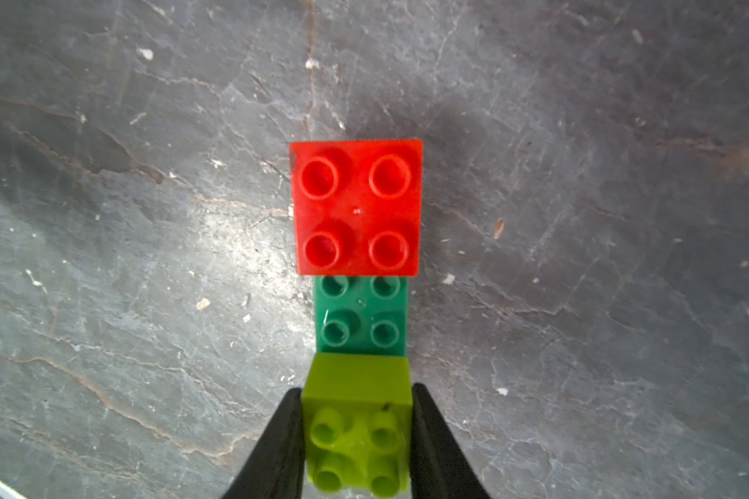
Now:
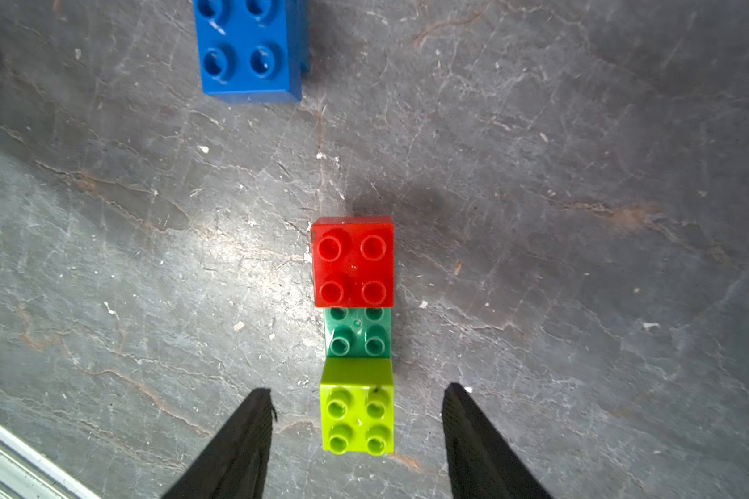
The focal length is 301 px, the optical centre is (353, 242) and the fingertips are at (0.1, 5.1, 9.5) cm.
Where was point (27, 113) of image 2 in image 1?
out of view
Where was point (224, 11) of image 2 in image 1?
out of view
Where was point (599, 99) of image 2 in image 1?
out of view
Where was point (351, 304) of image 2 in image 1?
[352, 270]
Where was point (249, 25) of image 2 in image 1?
out of view
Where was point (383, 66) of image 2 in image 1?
out of view
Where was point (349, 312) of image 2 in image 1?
[349, 285]
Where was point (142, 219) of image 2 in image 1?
[68, 157]
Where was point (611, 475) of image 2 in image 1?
out of view
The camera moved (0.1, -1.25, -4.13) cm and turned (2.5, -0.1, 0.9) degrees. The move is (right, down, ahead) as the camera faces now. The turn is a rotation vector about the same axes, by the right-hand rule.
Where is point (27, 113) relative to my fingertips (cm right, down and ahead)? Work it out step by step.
In image 1: out of view, so can't triangulate
Estimated depth ≈ 15.0 cm
Right of the camera ≈ -16.3 cm
Down from the camera ≈ -6.0 cm
From the fingertips = (right, down, depth) − fingertips = (-16.3, -6.0, 15.0) − (0.1, 5.1, 9.5) = (-16.4, -11.1, 5.5) cm
If I closed now, would that point be between the fingertips? no
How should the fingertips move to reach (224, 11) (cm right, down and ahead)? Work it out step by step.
In image 1: out of view, so can't triangulate
Estimated depth ≈ 9.7 cm
Right of the camera ≈ -4.2 cm
Down from the camera ≈ -6.9 cm
From the fingertips = (right, down, depth) − fingertips = (-4.2, -6.9, 9.7) − (0.1, 5.1, 9.5) = (-4.3, -12.0, 0.2) cm
If I closed now, would that point be between the fingertips? no
